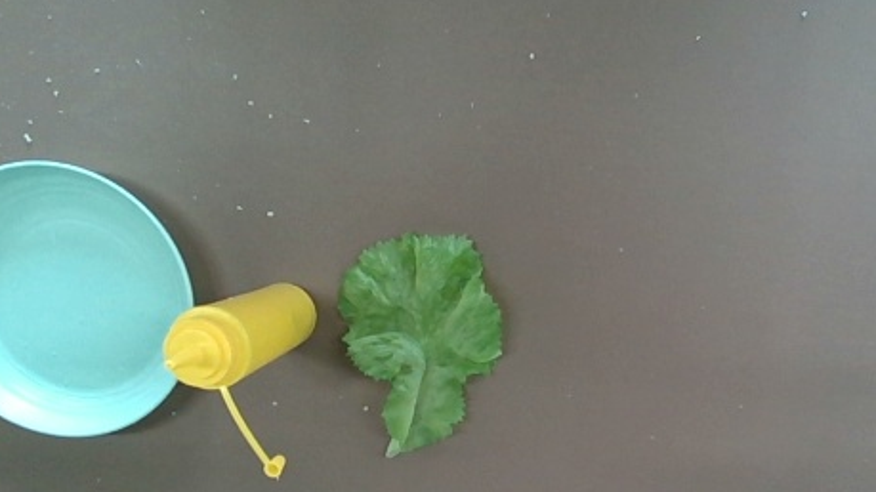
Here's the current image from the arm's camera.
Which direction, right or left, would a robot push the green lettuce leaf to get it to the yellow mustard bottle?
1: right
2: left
2: left
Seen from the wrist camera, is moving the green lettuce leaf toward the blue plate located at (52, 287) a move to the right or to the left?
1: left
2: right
1: left
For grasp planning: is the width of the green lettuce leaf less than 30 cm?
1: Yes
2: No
1: Yes
